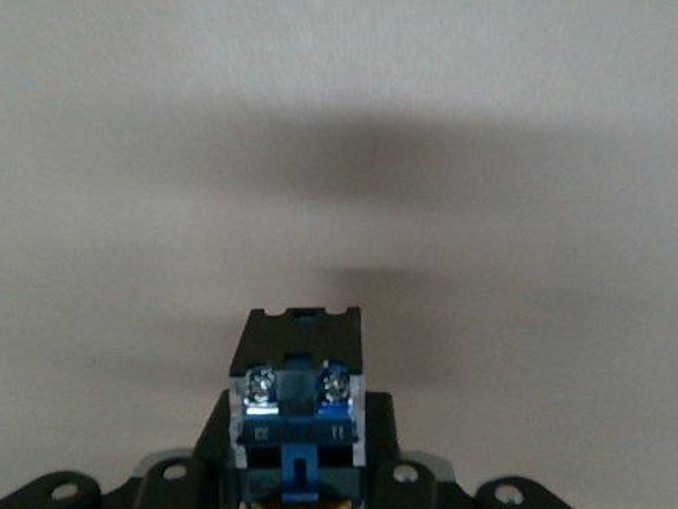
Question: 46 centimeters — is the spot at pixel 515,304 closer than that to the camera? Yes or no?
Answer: Yes.

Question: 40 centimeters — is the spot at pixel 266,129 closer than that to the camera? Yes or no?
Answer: Yes.

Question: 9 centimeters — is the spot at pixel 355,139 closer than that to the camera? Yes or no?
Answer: No.

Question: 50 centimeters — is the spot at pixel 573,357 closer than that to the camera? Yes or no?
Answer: Yes.

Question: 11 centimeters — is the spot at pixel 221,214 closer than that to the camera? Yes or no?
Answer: No.

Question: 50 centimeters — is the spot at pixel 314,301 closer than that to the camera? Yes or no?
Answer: Yes.

